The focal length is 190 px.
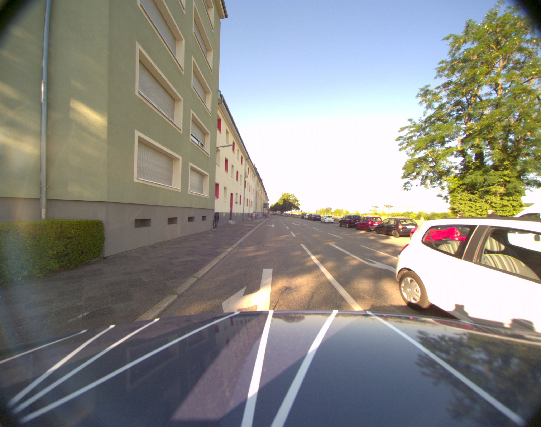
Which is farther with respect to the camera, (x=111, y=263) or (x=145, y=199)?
(x=145, y=199)

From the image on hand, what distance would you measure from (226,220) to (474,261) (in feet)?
63.5

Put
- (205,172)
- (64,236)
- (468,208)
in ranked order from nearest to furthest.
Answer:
(64,236)
(205,172)
(468,208)

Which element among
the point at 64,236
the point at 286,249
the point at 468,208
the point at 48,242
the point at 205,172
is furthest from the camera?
the point at 468,208

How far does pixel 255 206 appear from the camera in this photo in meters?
44.9

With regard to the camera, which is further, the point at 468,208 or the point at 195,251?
the point at 468,208

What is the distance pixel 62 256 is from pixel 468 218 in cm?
1955

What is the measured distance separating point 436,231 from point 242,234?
11.7 m

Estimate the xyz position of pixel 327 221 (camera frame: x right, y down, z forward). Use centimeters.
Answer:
(1012, 113, 3429)

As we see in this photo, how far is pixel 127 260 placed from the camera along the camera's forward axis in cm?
586

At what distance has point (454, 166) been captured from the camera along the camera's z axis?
1694 cm

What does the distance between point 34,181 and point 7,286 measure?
263 cm

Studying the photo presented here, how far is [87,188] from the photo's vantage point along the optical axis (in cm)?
506

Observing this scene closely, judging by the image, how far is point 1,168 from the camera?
168 inches

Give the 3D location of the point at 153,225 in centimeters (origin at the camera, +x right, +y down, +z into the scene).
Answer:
(-469, 37, 752)

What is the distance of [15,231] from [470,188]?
76.2 feet

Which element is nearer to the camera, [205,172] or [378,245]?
[378,245]

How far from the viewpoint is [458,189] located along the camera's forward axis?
15.2 metres

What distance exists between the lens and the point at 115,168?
5.62 metres

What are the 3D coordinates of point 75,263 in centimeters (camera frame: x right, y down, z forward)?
(-458, 111, 444)

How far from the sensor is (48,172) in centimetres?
466

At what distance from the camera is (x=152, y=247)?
24.7 ft

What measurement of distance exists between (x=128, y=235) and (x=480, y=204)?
2165 centimetres
